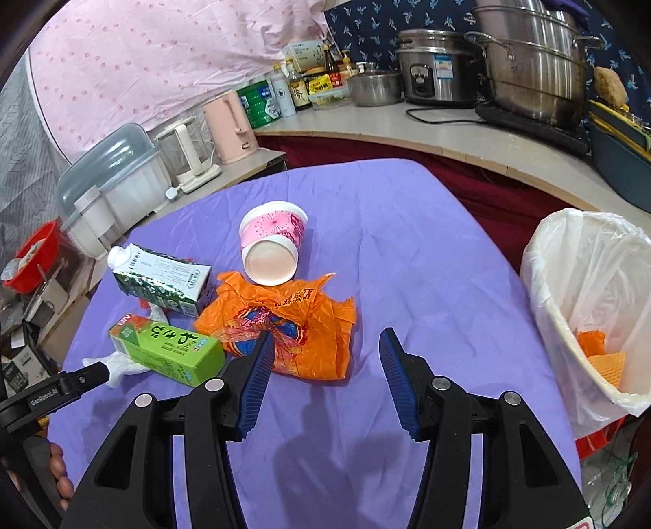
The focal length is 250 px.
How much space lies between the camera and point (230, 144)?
0.704 meters

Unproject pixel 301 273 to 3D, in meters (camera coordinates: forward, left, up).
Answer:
(0.257, 0.026, 0.000)

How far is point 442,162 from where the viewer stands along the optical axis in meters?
0.377

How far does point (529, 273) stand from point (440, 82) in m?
0.627

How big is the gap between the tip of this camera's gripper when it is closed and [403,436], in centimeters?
8.5

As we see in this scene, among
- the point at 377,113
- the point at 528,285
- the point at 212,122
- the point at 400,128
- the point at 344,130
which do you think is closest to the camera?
the point at 528,285

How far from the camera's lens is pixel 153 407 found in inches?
2.29

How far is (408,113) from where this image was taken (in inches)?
19.88

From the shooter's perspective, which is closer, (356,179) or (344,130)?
(356,179)

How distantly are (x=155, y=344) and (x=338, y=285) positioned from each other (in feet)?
0.596

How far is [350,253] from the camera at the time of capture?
0.263m

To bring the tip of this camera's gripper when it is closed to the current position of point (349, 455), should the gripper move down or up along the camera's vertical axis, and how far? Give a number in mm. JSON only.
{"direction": "down", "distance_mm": 82}

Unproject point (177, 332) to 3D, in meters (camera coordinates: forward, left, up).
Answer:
(0.199, 0.138, -0.054)

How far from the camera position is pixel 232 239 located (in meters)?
0.328

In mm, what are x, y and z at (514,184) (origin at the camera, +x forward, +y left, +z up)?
(299, -294, 141)

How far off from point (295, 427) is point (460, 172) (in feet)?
1.425

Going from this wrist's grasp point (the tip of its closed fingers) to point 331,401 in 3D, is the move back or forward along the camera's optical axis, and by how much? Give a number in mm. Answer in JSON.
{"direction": "forward", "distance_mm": 34}

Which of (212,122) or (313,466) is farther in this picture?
(212,122)

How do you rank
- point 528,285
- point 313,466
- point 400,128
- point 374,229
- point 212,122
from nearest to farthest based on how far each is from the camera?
point 313,466 < point 528,285 < point 374,229 < point 400,128 < point 212,122

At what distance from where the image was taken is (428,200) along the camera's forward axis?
311mm

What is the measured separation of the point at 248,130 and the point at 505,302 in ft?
2.596

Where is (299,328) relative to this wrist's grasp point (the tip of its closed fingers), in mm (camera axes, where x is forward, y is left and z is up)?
(69, 23, -7)

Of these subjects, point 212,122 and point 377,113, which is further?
point 212,122

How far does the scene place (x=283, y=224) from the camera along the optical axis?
0.246 metres

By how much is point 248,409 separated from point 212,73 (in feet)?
3.528

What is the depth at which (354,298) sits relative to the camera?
222mm

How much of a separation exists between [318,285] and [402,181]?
0.249 meters
